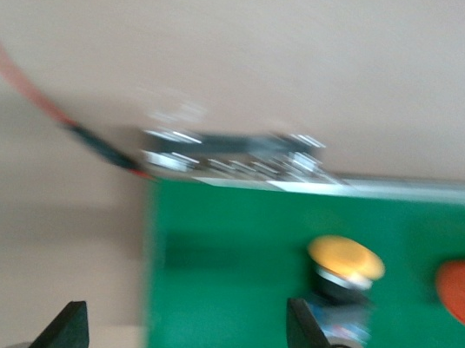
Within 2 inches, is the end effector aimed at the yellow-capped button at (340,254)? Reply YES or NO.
NO
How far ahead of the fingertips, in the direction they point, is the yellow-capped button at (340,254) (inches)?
2.8 inches
